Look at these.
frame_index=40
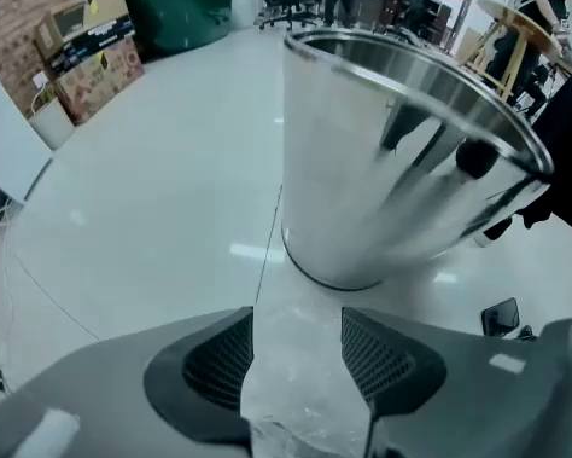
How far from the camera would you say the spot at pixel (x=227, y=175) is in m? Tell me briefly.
Maybe 0.424 m.

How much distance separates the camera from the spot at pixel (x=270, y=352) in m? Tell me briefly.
About 0.269 m from the camera.

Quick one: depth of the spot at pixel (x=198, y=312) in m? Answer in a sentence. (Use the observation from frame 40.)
It's about 0.293 m away.

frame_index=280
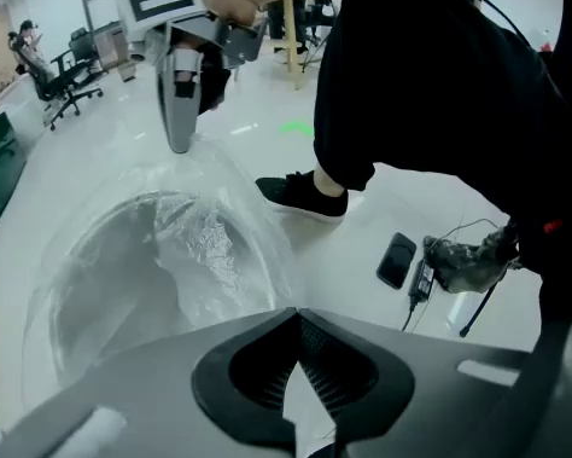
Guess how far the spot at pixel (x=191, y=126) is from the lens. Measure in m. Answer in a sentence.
It's 0.159 m away.

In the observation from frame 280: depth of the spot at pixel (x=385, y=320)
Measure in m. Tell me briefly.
Estimated at 0.396 m.

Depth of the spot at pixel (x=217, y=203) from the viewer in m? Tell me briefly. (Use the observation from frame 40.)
Approximately 0.388 m.

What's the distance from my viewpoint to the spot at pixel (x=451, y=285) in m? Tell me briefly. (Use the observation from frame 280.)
Somewhere near 0.373 m.

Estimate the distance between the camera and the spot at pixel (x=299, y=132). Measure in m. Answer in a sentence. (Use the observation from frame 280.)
I'd estimate 0.775 m.

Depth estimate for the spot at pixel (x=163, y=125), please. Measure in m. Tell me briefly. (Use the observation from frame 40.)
0.535 m or so.

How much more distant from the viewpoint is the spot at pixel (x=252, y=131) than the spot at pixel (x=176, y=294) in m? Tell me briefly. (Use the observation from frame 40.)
0.200 m.

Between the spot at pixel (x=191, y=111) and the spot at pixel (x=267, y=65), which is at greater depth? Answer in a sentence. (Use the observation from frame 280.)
It would be the spot at pixel (x=267, y=65).

